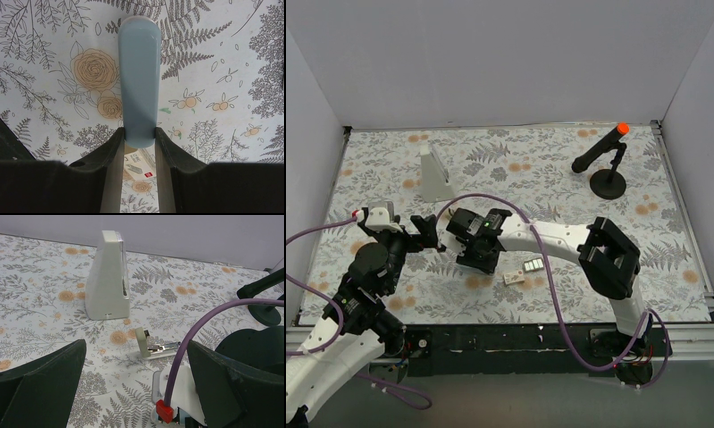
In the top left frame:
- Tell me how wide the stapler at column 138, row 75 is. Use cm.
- roughly 2.7 cm
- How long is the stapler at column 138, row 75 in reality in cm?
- About 10.2 cm, I think.
